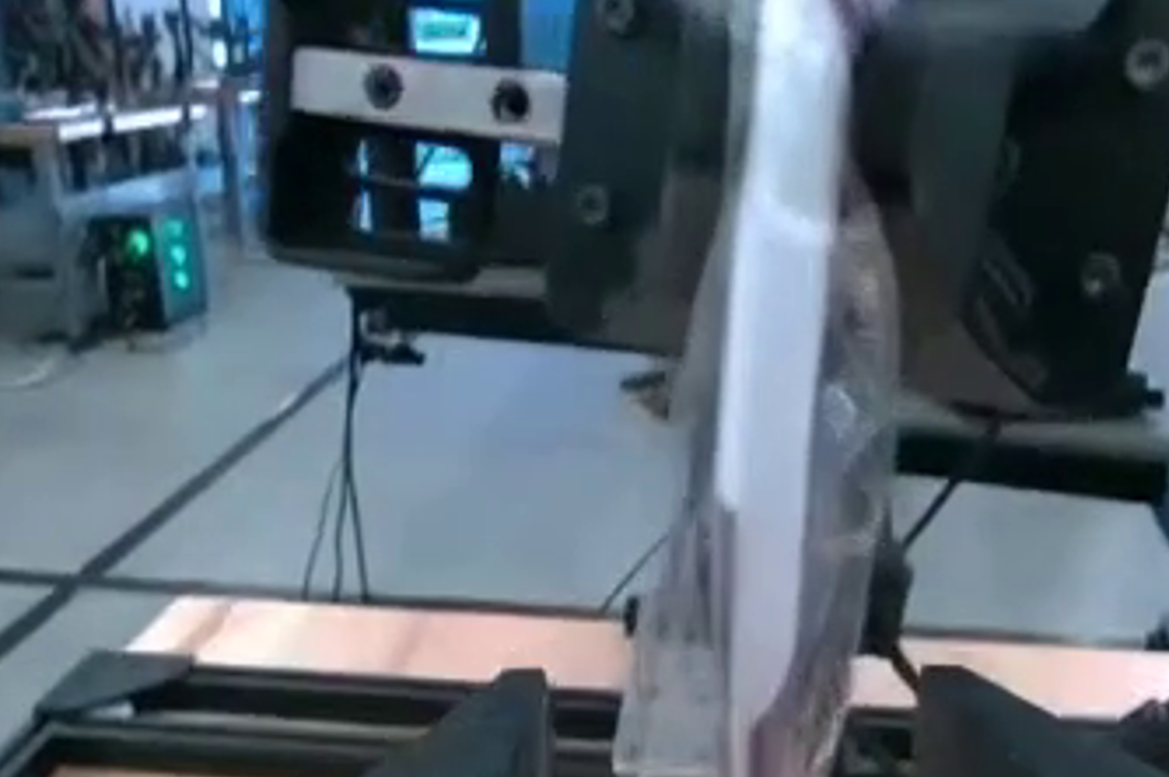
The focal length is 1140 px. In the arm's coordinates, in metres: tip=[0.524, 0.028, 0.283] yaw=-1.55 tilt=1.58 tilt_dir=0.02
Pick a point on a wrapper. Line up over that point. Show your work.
Wrapper: at (789, 379)
Spot straight below the gripper: (726, 705)
Offset right in the picture ≈ 0.004 m
Offset up in the picture ≈ -0.003 m
Picture right, in the arm's axes = (cos(yaw), sin(yaw)) = (cos(-1.55), sin(-1.55)) = (0.021, -1.000)
Picture up, in the arm's axes = (-sin(yaw), cos(yaw)) = (1.000, 0.021)
Move = offset right × picture right + offset up × picture up = 0.004 × (0.021, -1.000) + (-0.003) × (1.000, 0.021) = (-0.003, -0.004) m
Target = tip + move = (0.524, 0.028) + (-0.003, -0.004) = (0.521, 0.024) m
Distance to move = √((-0.003)² + (-0.004)²) = 0.005 m
Already lined up (within 0.02 m)? 0.005 < 0.02, so yes
